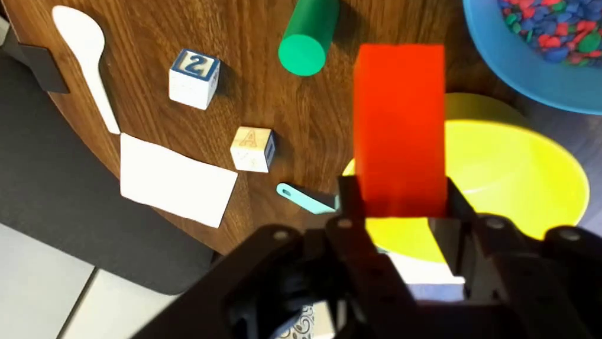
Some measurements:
The pale spoon at (88, 51) is at a depth of 35.5 centimetres.
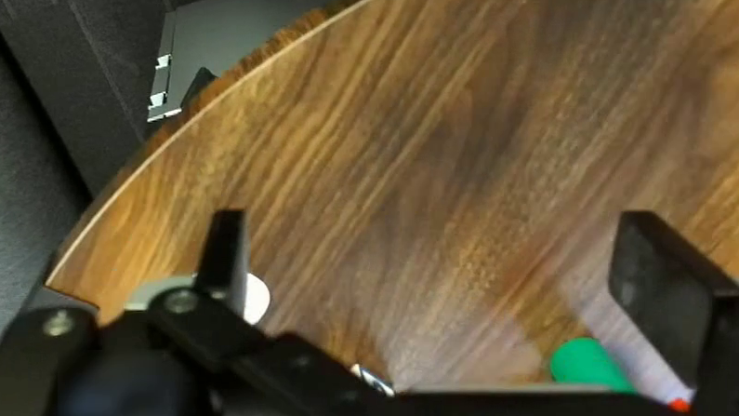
The green block at (587, 363) is at a depth of 35.4 centimetres.
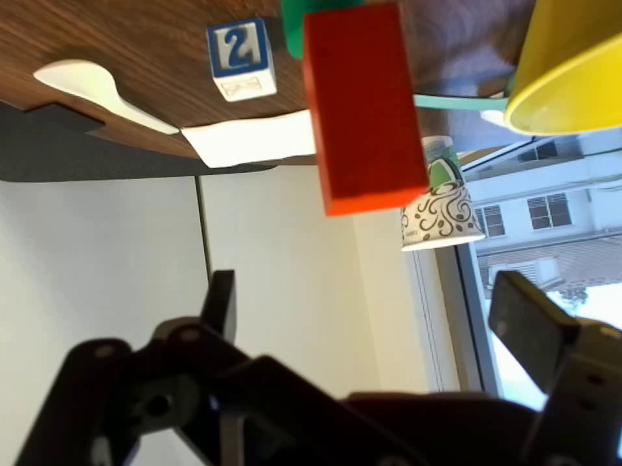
The orange block at (363, 107) is at a depth of 14.2 centimetres.
